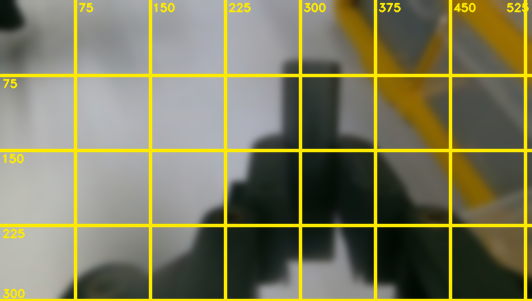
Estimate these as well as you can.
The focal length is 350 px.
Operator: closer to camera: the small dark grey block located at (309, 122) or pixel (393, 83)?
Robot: The small dark grey block located at (309, 122).
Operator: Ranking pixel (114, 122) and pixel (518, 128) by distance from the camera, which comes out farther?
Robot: Pixel (114, 122).
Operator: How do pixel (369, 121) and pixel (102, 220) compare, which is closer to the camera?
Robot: Pixel (102, 220).
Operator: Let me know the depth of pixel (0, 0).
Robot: 30.2 centimetres.
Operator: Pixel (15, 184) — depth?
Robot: 26.9 centimetres.
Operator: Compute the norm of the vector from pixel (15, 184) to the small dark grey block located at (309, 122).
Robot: 27.2 centimetres.
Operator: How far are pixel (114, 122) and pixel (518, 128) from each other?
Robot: 29.8 centimetres.
